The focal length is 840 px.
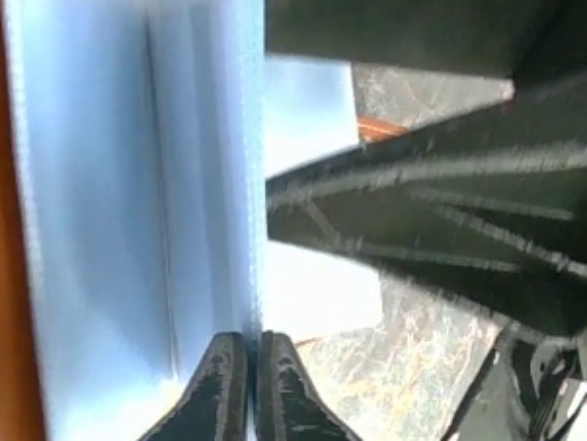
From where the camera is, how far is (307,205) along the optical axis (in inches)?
6.41

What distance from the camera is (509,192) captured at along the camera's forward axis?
16.3 cm

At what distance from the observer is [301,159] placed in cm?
21.4

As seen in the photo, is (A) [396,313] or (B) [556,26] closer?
(B) [556,26]

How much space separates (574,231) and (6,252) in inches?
4.34

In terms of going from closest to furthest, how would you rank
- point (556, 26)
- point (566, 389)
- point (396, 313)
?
1. point (556, 26)
2. point (396, 313)
3. point (566, 389)

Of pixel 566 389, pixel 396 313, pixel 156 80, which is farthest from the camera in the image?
pixel 566 389

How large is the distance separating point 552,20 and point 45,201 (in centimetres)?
12.8

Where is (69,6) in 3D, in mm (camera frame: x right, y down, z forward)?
(-36, -35, 136)

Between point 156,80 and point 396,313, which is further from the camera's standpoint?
point 396,313

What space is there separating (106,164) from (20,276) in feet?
0.08

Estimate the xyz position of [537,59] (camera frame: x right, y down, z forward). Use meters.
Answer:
(0.060, -0.039, 0.210)

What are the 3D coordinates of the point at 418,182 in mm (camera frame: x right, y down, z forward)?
(23, -7, 160)

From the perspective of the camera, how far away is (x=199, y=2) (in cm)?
13.5

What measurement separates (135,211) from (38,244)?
0.02 metres

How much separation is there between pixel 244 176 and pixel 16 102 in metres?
0.04

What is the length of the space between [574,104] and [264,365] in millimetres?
69

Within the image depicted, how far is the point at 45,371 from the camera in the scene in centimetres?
14.5

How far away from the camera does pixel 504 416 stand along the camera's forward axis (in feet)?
1.30

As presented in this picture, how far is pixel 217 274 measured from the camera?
0.478 feet

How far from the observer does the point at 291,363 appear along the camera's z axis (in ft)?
0.40

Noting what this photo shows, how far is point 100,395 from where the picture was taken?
0.510ft
